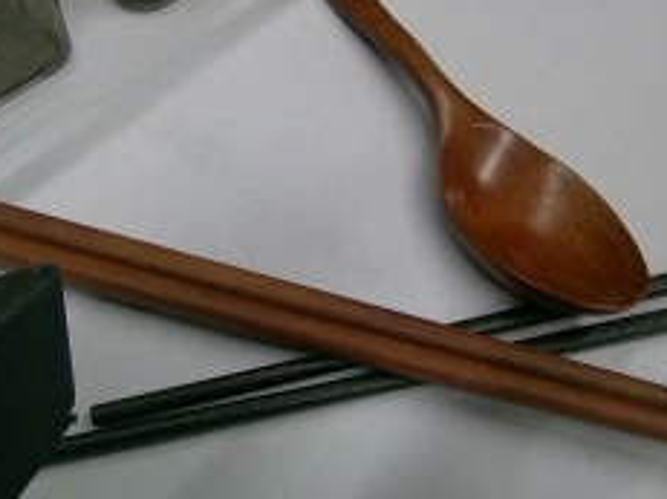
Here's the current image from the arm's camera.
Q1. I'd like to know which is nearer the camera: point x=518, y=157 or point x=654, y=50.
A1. point x=518, y=157

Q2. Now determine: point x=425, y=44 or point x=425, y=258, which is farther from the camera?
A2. point x=425, y=44

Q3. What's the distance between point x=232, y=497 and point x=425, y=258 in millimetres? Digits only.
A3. 76

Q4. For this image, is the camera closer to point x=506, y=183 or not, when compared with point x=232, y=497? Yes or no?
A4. No.

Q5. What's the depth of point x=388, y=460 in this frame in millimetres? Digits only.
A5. 136

